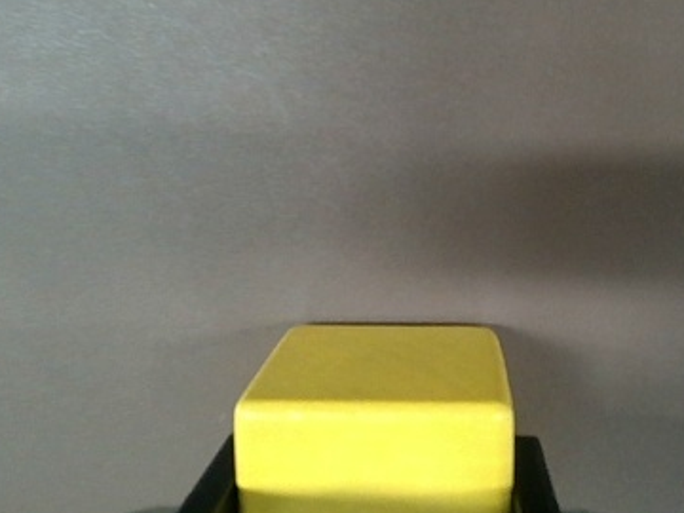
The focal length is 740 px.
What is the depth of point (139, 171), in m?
0.175
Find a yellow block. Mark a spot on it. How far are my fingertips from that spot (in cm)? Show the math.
Where the fingertips would meet: pixel (387, 477), depth ≈ 16.4 cm
Yellow block: pixel (375, 430), depth ≈ 12.9 cm
Ahead = object depth − fingertip depth = 12.9 − 16.4 = -3.5 cm
Right of the fingertips ≈ 0.0 cm
Down from the fingertips ≈ -2.1 cm
Distance = √(ahead² + right² + down²) = √((-3.5)² + 0.0² + (-2.1)²) = 4.1 cm
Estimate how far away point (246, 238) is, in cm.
17.7
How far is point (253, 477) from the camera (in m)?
0.130
